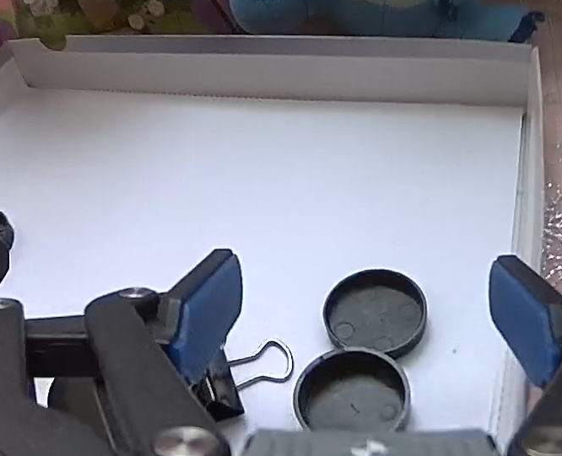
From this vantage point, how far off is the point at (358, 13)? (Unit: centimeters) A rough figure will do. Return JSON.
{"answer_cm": 29}

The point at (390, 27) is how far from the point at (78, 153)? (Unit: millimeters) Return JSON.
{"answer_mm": 167}

